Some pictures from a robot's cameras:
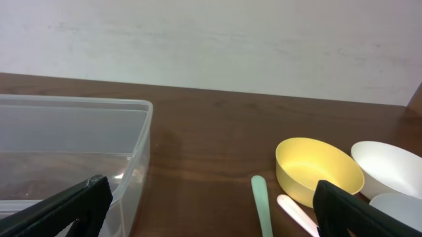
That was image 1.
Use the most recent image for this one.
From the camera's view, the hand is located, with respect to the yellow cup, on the left.
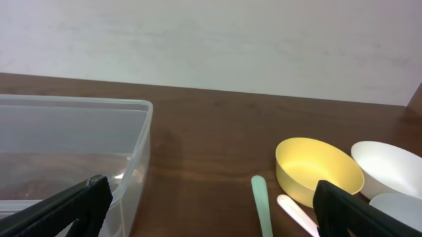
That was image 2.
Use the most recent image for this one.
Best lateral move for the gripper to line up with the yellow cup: right.
